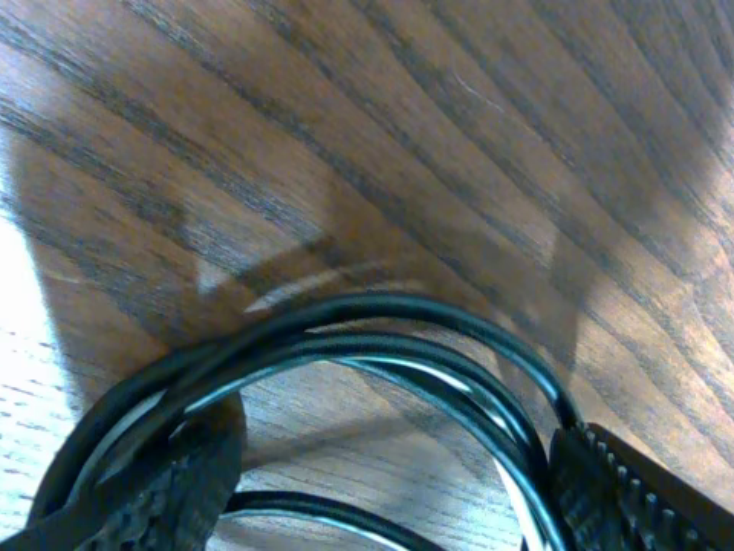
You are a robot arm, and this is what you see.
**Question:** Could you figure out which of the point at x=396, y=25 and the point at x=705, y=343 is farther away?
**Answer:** The point at x=705, y=343

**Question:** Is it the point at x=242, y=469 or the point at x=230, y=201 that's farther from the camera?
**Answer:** The point at x=242, y=469

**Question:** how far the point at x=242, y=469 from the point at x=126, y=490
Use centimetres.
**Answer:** 3.5 centimeters

